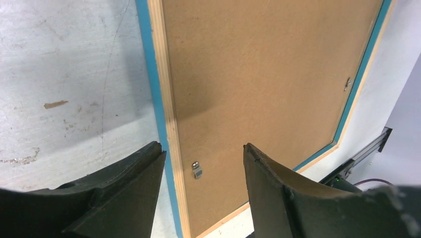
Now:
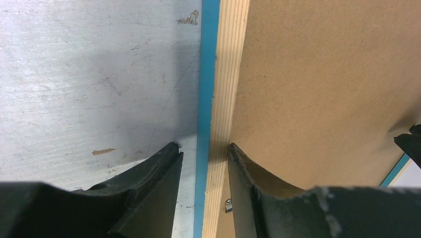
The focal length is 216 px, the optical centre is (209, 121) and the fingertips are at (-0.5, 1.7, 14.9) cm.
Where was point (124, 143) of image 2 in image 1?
[76, 94]
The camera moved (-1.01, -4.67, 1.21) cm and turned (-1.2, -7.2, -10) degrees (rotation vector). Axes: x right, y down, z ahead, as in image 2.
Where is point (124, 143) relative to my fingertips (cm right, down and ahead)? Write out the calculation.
Same point in image 1: (76, 94)
Lens distortion: small
With the camera's turn undone = (76, 94) rotated by (1.2, 7.2, 10) degrees = (117, 72)
Disparity in y = 72 - 143 = -71 px
Pixels from centre = 72 - 121 = -49 px
Depth = (focal length * move down - pixels from centre * move ahead) / disparity = (216 * (-4.67) - (-49) * 1.21) / (-71) = (-1008.72 - (-59.29)) / (-71) = -949.43 / (-71) = 13.4 cm
Right of the camera = (x - centre x) * depth / focal length = (124 - 209) * 13.4 / 216 = -5.3 cm
Down from the camera = (y - centre y) * depth / focal length = (143 - 121) * 13.4 / 216 = 1.4 cm
Offset = (right, down, depth) - fingertips = (-5.3, 1.4, 13.4) - (-0.5, 1.7, 14.9) = (-4.8, -0.3, -1.5) cm
Is that point where the fingertips would close? maybe
